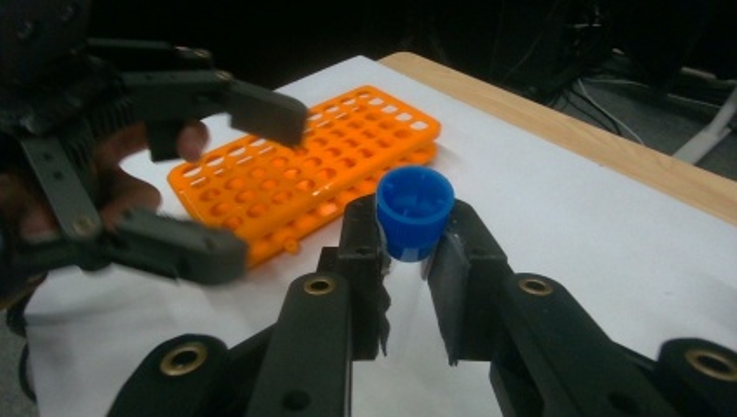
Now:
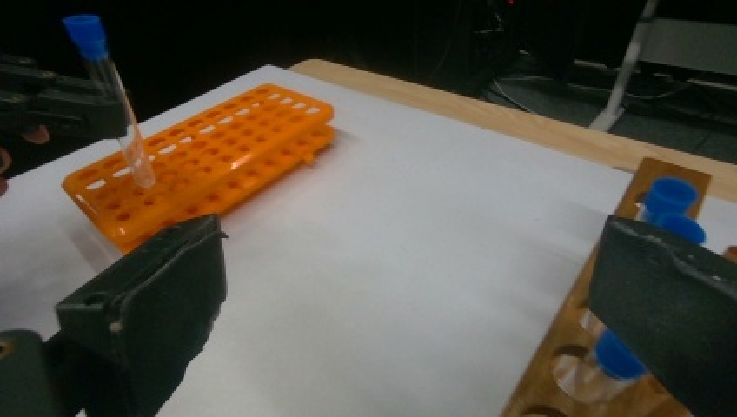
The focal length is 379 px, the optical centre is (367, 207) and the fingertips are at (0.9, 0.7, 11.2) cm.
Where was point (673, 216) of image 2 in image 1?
out of view
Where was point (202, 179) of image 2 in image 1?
[305, 193]
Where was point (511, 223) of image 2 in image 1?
[637, 293]
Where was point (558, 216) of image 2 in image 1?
[692, 291]
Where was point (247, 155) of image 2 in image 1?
[352, 170]
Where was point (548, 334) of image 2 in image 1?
out of view
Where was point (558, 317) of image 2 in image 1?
out of view
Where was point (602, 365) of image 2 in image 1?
out of view
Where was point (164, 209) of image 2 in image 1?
[267, 222]
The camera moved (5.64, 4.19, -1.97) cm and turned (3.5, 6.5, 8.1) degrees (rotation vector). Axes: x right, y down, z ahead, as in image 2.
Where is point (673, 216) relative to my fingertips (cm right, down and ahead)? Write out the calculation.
In image 1: out of view, so can't triangulate
Depth ≈ 15.0 cm
Right of the camera = (x - centre x) · depth / focal length = (673 - 367) · 15.0 / 379 = 12.1 cm
Down from the camera = (y - centre y) · depth / focal length = (216 - 207) · 15.0 / 379 = 0.4 cm
From the fingertips = (right, down, depth) - fingertips = (12.1, 0.4, 15.0) - (0.9, 0.7, 11.2) = (11.2, -0.3, 3.8) cm
Is that point where the fingertips would close? no
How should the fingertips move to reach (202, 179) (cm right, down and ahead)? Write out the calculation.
In image 1: (305, 193)
Lens distortion: small
Corrected for the turn = (305, 193) rotated by (-3.5, -6.5, -8.1) degrees = (260, 228)
Parallax in x = 260 - 202 = 58 px
Pixels from centre = 260 - 367 = -107 px
Depth = (focal length · move right - pixels from centre · move ahead) / parallax = (379 · 5.64 - (-107) · (-1.97)) / 58 = (2137.56 - 210.79) / 58 = 1926.77 / 58 = 33.2 cm
Right of the camera = (x - centre x) · depth / focal length = (202 - 367) · 33.2 / 379 = -14.5 cm
Down from the camera = (y - centre y) · depth / focal length = (179 - 207) · 33.2 / 379 = -2.5 cm
From the fingertips = (right, down, depth) - fingertips = (-14.5, -2.5, 33.2) - (0.9, 0.7, 11.2) = (-15.4, -3.2, 22.0) cm
Is that point where the fingertips would close? no
